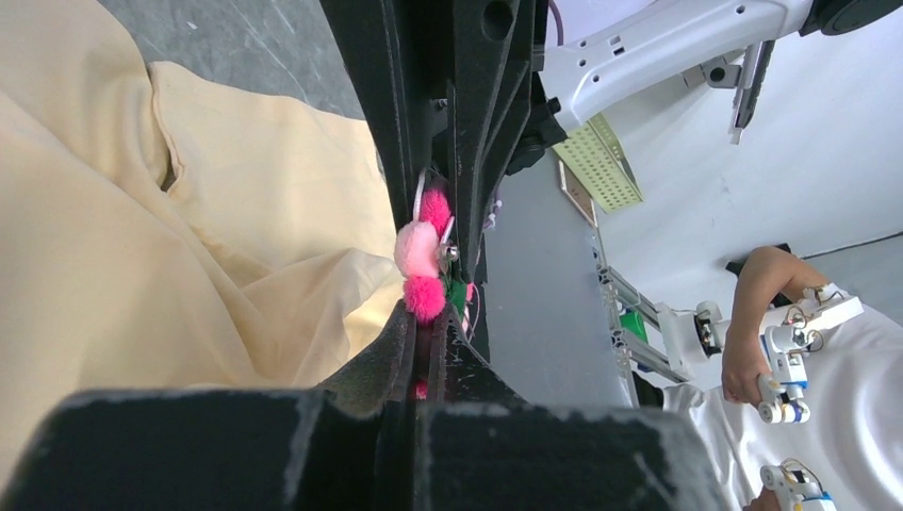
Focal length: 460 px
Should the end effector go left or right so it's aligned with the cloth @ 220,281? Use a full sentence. To line up with the cloth @ 220,281, the gripper must shift left.
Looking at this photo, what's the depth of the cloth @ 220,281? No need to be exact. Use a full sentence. Along the camera's viewing axis, the cloth @ 220,281 is 24 cm out.
